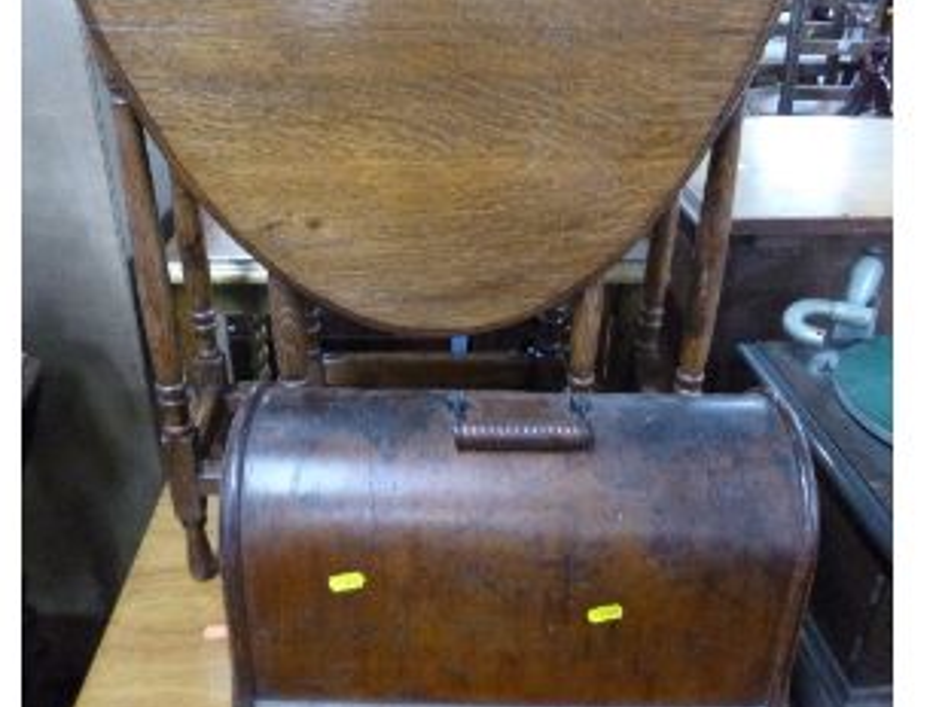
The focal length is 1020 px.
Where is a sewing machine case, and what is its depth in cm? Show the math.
Position in the image: (513, 583)
Edges: (227, 583), (806, 583)
Apparent span = 806 - 227 = 579 px
True span ≈ 47.0 cm
Depth = focal length * true span / apparent span = 1020 * 47.0 / 579 = 82.8 cm
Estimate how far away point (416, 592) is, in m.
0.817
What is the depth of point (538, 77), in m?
0.788
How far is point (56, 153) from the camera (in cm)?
116.5
